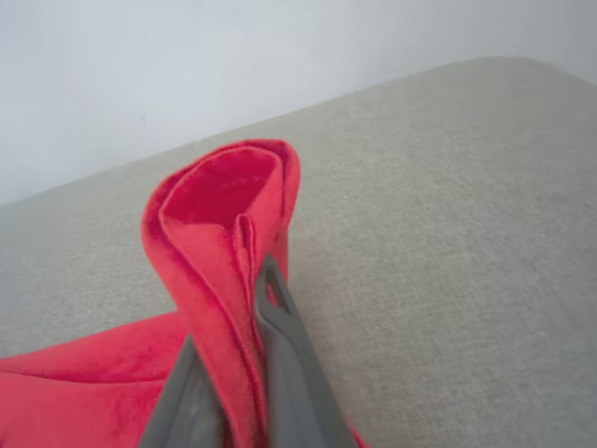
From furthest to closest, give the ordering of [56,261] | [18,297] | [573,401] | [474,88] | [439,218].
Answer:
1. [474,88]
2. [56,261]
3. [18,297]
4. [439,218]
5. [573,401]

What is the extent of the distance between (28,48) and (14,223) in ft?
0.85

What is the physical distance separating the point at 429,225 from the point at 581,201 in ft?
0.28

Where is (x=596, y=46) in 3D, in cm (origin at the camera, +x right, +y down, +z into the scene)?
(43.0, -25.6, 52.4)

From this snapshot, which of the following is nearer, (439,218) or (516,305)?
(516,305)

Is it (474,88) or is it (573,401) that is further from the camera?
(474,88)

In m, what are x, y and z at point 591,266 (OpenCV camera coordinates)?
(0.143, 0.021, 0.171)

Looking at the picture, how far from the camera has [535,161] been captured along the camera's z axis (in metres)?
0.23

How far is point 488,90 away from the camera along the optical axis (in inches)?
12.53

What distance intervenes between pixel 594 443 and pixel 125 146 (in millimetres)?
597

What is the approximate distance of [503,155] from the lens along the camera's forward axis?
0.798 ft

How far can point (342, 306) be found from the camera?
177 millimetres

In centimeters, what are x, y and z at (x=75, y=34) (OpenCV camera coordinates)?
(-29.4, -25.3, 42.2)

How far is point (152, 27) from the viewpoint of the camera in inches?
17.10

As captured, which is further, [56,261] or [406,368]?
[56,261]

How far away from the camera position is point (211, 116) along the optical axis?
0.51m

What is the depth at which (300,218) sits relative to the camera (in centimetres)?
23.0

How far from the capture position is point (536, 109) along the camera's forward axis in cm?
28.1

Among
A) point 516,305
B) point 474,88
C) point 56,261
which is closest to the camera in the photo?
point 516,305

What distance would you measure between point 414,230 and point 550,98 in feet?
0.62

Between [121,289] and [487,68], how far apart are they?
1.315ft

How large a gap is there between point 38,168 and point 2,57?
17.2cm

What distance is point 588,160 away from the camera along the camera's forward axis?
0.23 meters
